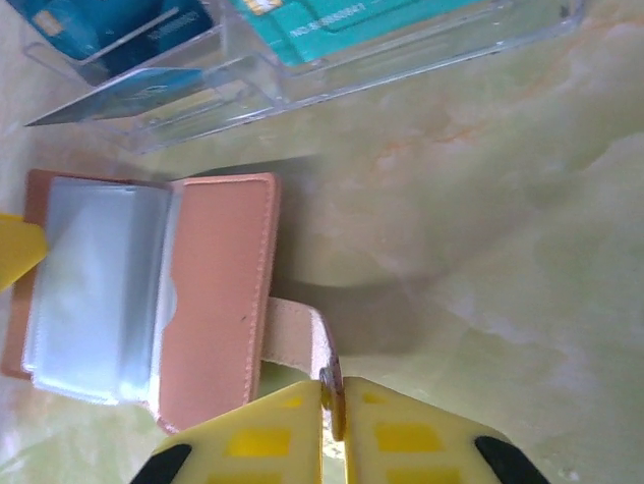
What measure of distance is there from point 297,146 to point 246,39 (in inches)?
1.81

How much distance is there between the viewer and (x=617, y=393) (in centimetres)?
9.1

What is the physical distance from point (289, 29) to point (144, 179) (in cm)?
11.2

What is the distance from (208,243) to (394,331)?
78mm

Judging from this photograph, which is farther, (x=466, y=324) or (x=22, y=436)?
(x=22, y=436)

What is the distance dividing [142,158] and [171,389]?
0.117m

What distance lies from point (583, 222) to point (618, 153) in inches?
0.72

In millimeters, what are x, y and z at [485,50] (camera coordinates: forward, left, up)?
(114, -48, 56)

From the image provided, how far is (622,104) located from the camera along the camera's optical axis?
9.5 centimetres

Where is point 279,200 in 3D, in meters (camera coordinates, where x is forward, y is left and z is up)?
(0.141, 0.015, 0.015)

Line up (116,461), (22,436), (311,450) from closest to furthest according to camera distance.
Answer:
1. (311,450)
2. (116,461)
3. (22,436)

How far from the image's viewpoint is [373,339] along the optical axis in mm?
126

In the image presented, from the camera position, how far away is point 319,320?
12.1cm

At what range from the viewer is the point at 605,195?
0.095 metres

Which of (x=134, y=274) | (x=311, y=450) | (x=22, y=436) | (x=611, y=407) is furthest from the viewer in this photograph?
(x=22, y=436)

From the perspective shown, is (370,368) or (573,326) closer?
(573,326)

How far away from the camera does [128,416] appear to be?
19.2cm

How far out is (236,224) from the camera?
0.477 feet

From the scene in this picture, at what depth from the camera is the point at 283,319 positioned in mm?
136

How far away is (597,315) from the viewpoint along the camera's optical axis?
94 millimetres

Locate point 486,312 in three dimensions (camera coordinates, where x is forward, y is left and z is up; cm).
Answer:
(10.8, -4.5, -1.9)

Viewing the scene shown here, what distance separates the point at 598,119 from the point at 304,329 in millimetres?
101

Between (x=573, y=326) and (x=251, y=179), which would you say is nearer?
(x=573, y=326)
